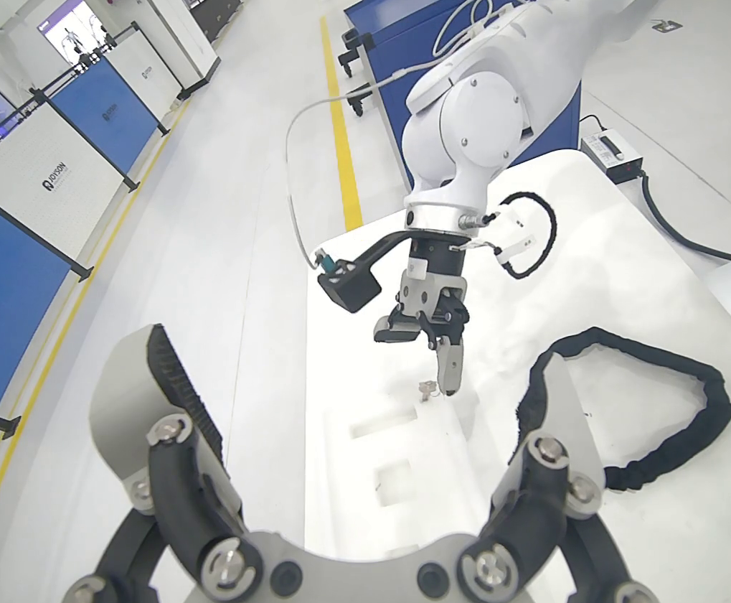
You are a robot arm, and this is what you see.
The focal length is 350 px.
1. How far does the camera sit from the surface at (235,337) (cm)? A rough figure will do. Spell it out.
one hundred sixty-nine centimetres
2. I want to know how far the surface at (487,281) is from the camera. (in cm) A rough figure will do. Spell it out.
fifty-eight centimetres
3. What's the distance between the surface at (487,281) and the surface at (20,169) (cm)? A rough figure will do. Spell it out.
three hundred eighty-four centimetres
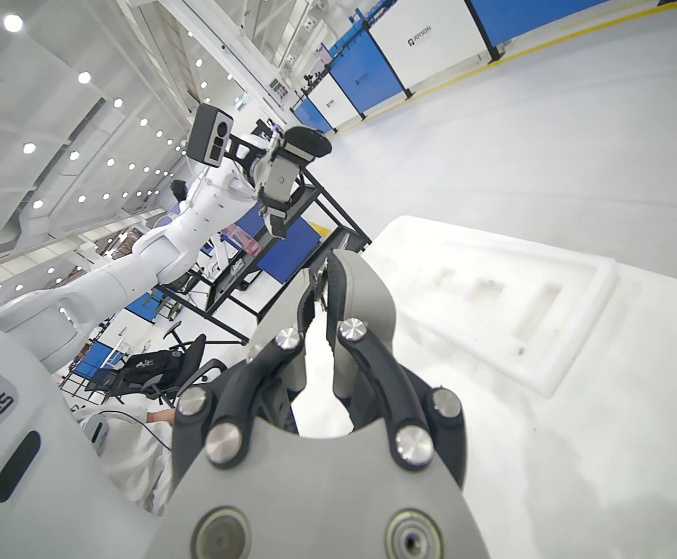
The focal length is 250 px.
4. How far does the camera sit from the surface at (345,201) (cm)? A rough figure will do. Spell it out.
two hundred eighty-five centimetres
5. I want to know how far the surface at (128,68) is from the camera. (in cm) A rough figure will do. Spell it out.
four hundred nine centimetres
6. What's the distance between the surface at (345,201) and the surface at (340,131) (cm)? A rough figure will do. Spell it out.
three hundred sixteen centimetres
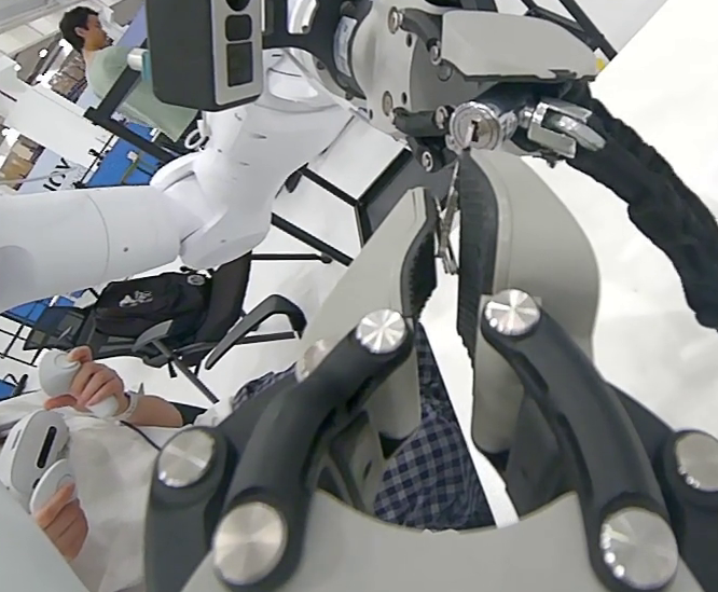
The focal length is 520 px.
7. How far does the camera sit from the surface at (44,119) (cm)? A rough figure will do. Spell it out.
five hundred eighty-three centimetres
8. I want to know how far the surface at (693,31) is from the camera. (in cm) A rough figure will do. Spell it out.
fifty centimetres
9. What's the distance between the surface at (44,119) and the surface at (60,217) (cm)? A rough figure will do. Spell it out.
six hundred forty-seven centimetres
